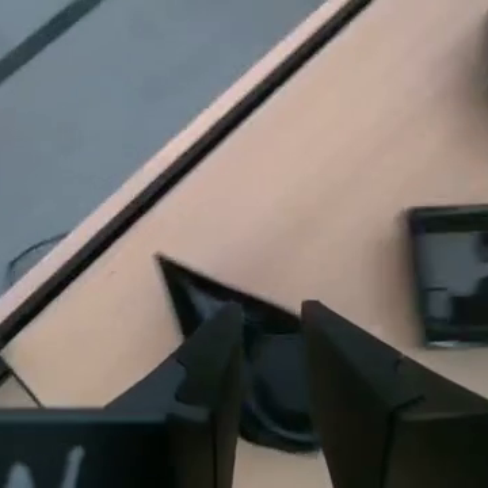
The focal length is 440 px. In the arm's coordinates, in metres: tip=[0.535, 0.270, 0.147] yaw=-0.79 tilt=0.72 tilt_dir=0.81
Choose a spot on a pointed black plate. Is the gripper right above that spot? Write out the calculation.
Pointed black plate: at (277, 419)
Going straight down, the gripper lands at: (264, 363)
Gap right in the image ≈ 0.004 m
Gap up in the image ≈ -0.023 m
Image right, in the arm's axes = (cos(yaw), sin(yaw)) = (cos(-0.79), sin(-0.79)) = (0.704, -0.710)
Image up, in the arm's axes = (-sin(yaw), cos(yaw)) = (0.710, 0.704)
Move = gap right · image right + gap up · image up = 0.004 · (0.704, -0.710) + (-0.023) · (0.710, 0.704) = (-0.014, -0.019) m
Target = tip + move = (0.535, 0.270) + (-0.014, -0.019) = (0.521, 0.251) m
Length of the move = √((-0.014)² + (-0.019)²) = 0.024 m
Lined up (within 0.02 m)? 0.024 ≥ 0.02, so no
